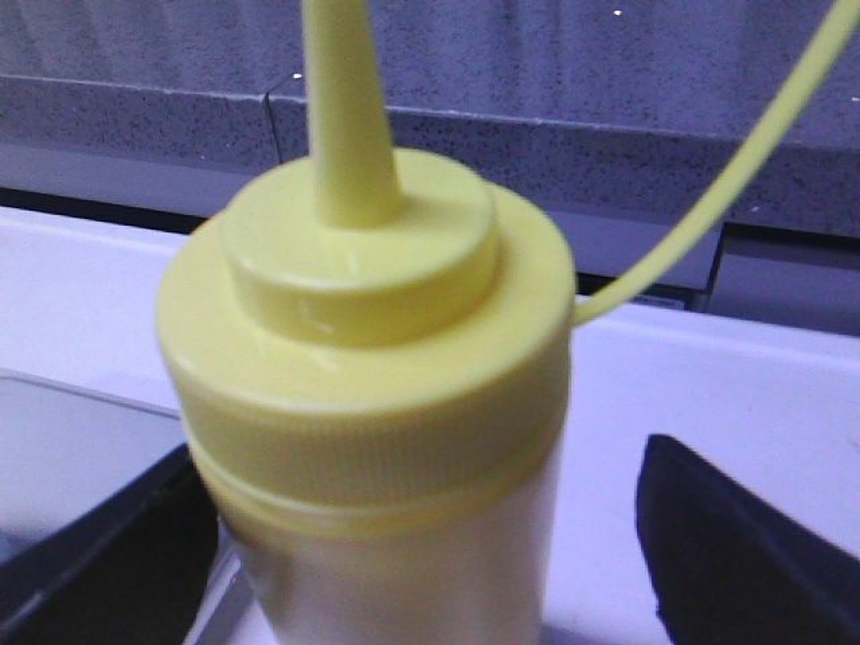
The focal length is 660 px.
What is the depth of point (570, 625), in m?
0.217
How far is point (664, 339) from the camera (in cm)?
31.9
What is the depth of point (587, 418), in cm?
28.4
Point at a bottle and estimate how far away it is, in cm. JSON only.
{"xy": [366, 321], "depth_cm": 7.3}
